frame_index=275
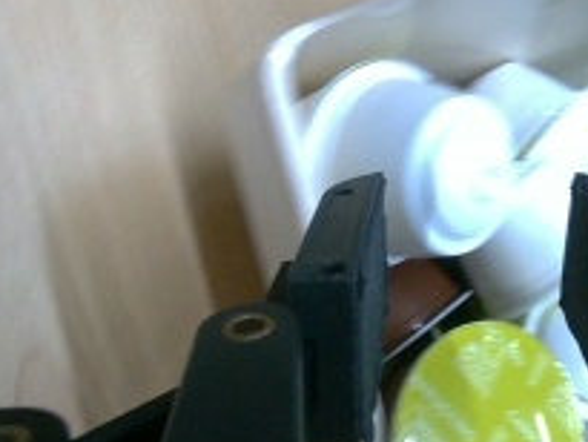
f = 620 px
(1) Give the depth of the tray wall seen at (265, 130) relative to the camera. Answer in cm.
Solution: 14.0 cm
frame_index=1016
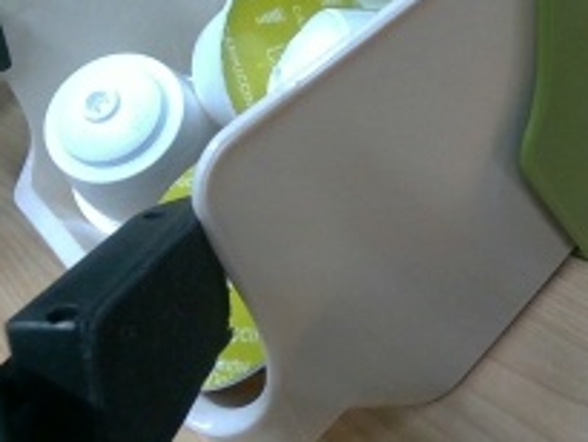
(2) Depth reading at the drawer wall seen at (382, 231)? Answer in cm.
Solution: 10.5 cm
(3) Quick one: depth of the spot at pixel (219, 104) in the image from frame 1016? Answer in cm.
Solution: 17.1 cm
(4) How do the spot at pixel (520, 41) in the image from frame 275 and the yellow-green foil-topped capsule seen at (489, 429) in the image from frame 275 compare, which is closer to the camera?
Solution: The yellow-green foil-topped capsule seen at (489, 429) in the image from frame 275
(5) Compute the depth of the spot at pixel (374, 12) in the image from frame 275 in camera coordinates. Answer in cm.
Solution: 13.9 cm
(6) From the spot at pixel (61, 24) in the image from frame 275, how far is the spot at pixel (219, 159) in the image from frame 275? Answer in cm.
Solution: 5.5 cm
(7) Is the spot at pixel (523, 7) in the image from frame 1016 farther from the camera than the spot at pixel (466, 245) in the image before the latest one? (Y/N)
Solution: N
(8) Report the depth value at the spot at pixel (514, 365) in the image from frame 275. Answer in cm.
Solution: 14.0 cm
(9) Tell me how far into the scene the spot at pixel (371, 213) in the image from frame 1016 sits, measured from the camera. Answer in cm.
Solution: 10.0 cm
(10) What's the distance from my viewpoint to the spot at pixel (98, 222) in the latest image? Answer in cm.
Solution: 19.1 cm
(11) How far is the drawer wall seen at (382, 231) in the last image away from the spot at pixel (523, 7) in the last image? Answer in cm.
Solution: 5.2 cm
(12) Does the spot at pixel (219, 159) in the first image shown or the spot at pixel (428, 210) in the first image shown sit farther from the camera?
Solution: The spot at pixel (219, 159) in the first image shown
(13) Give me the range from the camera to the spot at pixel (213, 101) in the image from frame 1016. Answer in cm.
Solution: 17.2 cm
